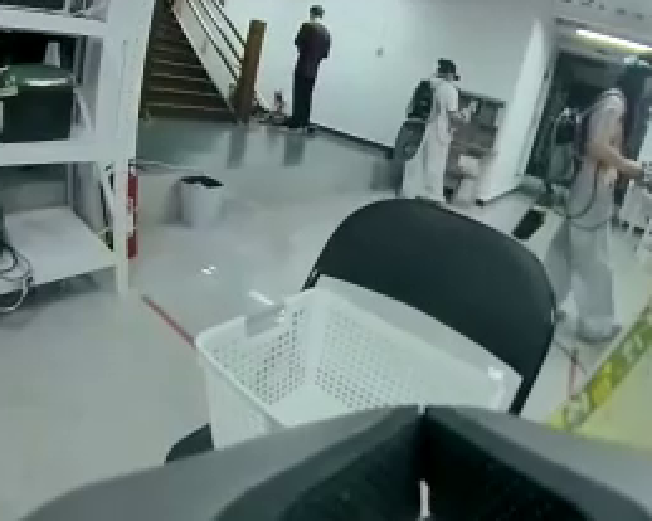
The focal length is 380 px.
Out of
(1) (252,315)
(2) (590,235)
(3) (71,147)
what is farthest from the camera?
(2) (590,235)

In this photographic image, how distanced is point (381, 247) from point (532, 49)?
4352 millimetres

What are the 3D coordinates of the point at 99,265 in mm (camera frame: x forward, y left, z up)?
(1454, 889, -32)

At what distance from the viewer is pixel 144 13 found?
147.9 cm

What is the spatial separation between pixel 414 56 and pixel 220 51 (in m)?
2.575

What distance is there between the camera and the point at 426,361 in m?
0.554

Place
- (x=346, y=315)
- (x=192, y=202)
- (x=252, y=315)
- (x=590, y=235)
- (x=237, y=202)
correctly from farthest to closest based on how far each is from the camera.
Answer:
(x=237, y=202) > (x=192, y=202) > (x=590, y=235) > (x=346, y=315) > (x=252, y=315)

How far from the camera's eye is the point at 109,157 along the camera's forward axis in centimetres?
133.1

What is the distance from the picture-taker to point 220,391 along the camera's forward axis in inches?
18.75

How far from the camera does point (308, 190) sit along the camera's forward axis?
3.285m

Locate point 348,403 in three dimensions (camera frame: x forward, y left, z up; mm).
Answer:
(665, -34, -255)

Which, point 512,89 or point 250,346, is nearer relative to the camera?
point 250,346

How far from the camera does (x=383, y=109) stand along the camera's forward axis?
14.927 ft

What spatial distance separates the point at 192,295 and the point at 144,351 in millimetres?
398

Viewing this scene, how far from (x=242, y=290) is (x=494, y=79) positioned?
3646 mm

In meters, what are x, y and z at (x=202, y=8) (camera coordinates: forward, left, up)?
(4.703, 1.878, 3.427)

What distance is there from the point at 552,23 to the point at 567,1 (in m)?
0.384

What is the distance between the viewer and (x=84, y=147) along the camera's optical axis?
125.3cm

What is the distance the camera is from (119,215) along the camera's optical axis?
4.730ft

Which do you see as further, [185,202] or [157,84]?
[157,84]

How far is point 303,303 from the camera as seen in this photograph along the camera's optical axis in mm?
638

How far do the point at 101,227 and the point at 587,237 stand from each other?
7.754 ft

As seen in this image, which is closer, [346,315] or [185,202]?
[346,315]
